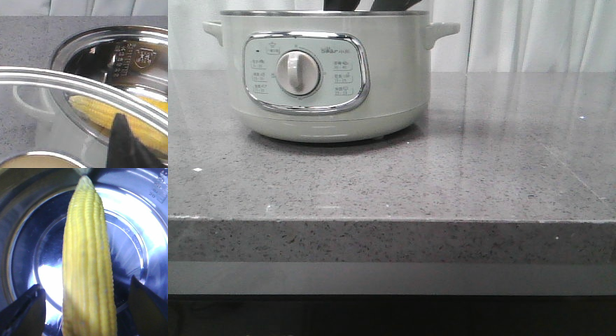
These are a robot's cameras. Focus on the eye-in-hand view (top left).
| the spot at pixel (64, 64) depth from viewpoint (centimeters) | 39.9 |
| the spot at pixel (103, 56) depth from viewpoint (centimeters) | 47.4 |
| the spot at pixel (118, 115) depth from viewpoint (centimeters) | 13.2 |
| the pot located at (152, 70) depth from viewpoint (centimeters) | 50.3 |
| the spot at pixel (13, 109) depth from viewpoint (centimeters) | 52.0 |
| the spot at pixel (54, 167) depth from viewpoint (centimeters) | 10.6 |
